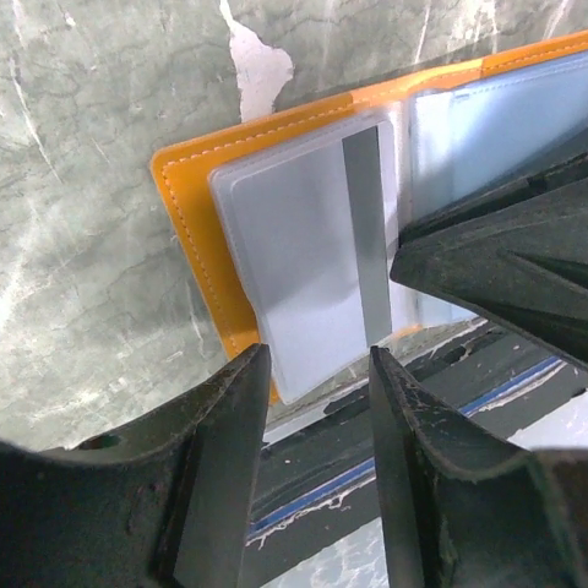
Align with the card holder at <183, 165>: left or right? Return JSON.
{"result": "left"}
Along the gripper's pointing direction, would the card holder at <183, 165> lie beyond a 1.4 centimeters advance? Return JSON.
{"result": true}
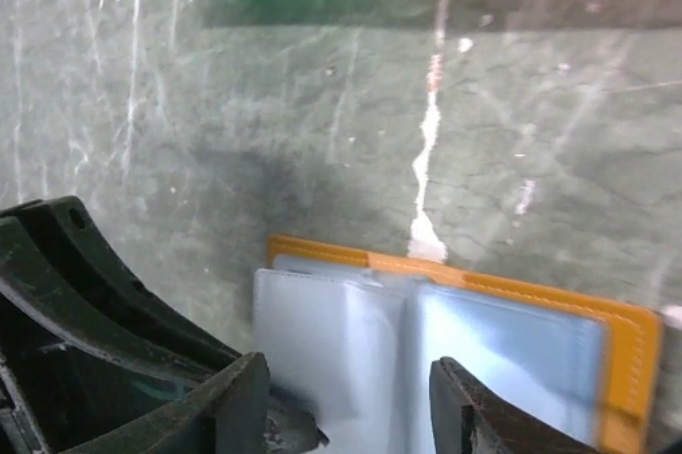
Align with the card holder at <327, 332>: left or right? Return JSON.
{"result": "left"}
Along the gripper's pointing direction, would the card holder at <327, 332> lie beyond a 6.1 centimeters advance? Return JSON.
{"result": false}
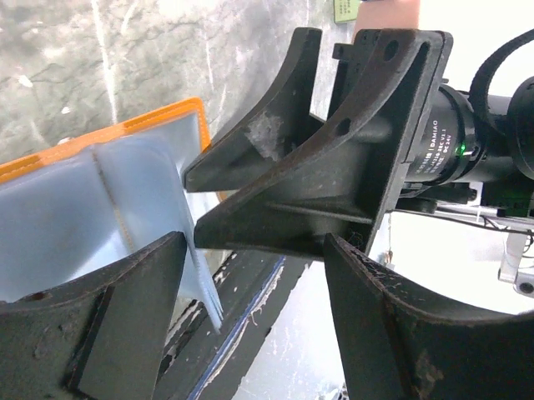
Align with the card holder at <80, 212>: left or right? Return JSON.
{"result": "left"}
